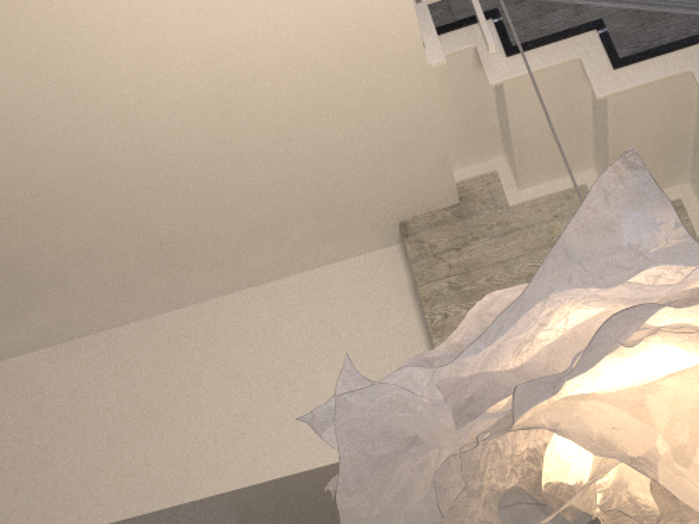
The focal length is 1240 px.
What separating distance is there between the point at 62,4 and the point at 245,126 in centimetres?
89

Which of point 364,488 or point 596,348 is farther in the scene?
point 364,488

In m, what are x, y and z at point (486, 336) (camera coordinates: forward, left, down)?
(1.63, -0.18, 0.10)

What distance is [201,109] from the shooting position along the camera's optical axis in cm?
399

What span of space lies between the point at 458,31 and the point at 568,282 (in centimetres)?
263

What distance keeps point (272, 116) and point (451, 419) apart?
8.01 feet

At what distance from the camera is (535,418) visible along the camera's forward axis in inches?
71.0

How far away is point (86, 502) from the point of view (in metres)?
4.80

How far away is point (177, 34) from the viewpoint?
3.64 metres

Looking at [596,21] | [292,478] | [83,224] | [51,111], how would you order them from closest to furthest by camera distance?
[51,111] < [596,21] < [83,224] < [292,478]

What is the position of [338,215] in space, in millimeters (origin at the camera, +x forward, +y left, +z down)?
(4754, 44, -179)

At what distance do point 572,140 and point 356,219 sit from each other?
2.78ft

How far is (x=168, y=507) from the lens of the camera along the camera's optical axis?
474cm

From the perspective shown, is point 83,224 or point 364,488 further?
point 83,224

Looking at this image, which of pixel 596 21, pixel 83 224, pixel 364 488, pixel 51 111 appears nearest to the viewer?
pixel 364 488

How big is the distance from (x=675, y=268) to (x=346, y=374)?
1.87ft

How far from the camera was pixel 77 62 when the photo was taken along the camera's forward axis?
364cm

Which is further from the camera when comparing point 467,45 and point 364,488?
point 467,45

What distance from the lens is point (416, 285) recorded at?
496cm

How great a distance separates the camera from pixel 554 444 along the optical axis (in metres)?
1.98

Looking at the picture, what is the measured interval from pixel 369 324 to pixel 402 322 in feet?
0.43

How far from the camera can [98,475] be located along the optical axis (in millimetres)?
4848

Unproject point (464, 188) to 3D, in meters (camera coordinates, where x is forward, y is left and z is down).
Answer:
(4.91, -0.44, -0.29)
